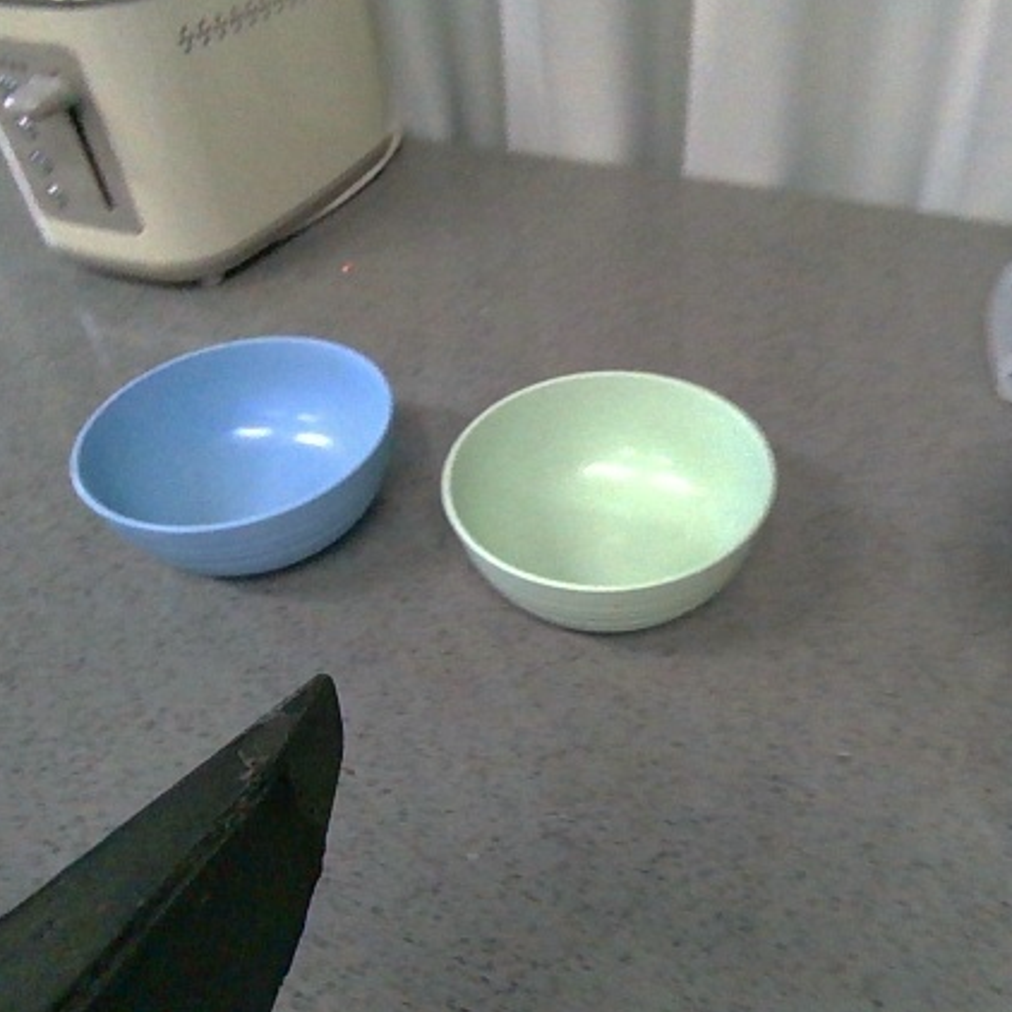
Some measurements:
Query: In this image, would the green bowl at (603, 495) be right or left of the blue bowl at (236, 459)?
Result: Right
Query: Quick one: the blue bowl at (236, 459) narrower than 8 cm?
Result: No
